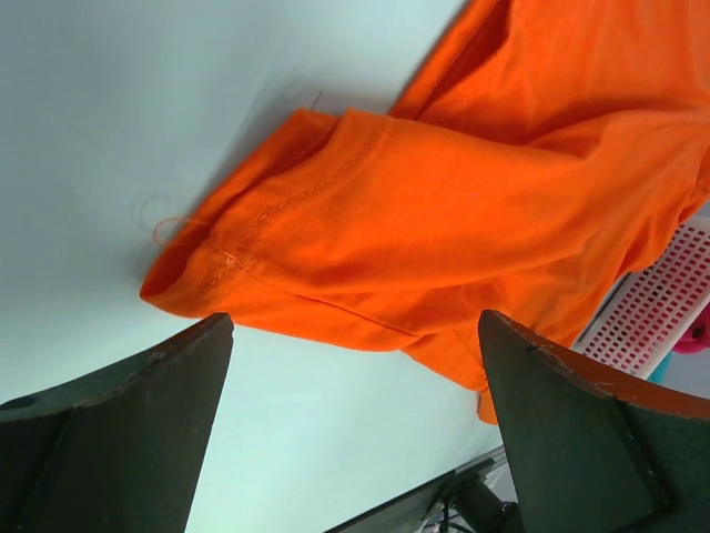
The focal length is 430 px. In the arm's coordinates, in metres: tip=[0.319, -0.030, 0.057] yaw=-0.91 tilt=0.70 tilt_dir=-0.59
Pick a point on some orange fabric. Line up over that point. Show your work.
Orange fabric: at (534, 171)
Where the gripper would land: (300, 273)
Offset right in the image ≈ 0.132 m
Offset up in the image ≈ 0.008 m
Image right, in the arm's axes = (cos(yaw), sin(yaw)) = (cos(-0.91), sin(-0.91)) = (0.614, -0.790)
Image up, in the arm's axes = (-sin(yaw), cos(yaw)) = (0.790, 0.614)
Move = offset right * image right + offset up * image up = 0.132 * (0.614, -0.790) + 0.008 * (0.790, 0.614) = (0.087, -0.099) m
Goal = tip + move = (0.319, -0.030) + (0.087, -0.099) = (0.406, -0.129) m
Length of the move = sqrt(0.087^2 + (-0.099)^2) = 0.132 m
Lined up before moving (within 0.02 m)? 0.132 >= 0.02, so no
